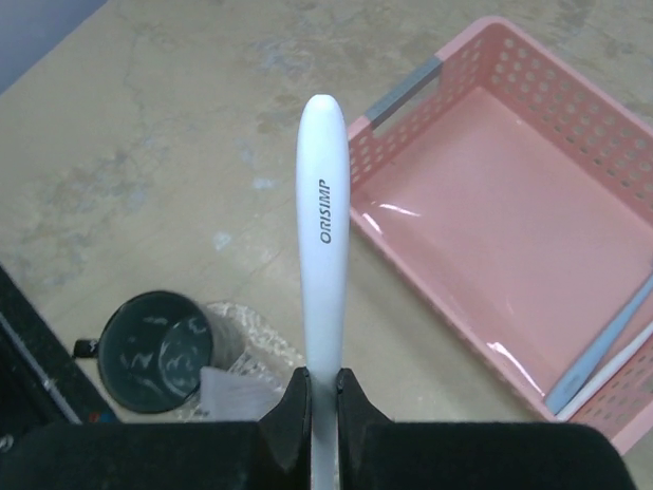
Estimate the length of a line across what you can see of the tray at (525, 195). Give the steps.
Physical size: about 21.2 cm
Edges: (451, 327), (649, 129)
Size in pixels = sqrt((649 - 451)^2 + (327 - 129)^2) = 280 px
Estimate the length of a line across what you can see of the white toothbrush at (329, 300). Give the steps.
Physical size: about 1.3 cm
Edges: (302, 300), (344, 300)
Size in pixels = 344 - 302 = 42 px
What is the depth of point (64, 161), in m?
0.50
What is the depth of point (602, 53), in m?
0.45
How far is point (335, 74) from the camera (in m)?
0.48
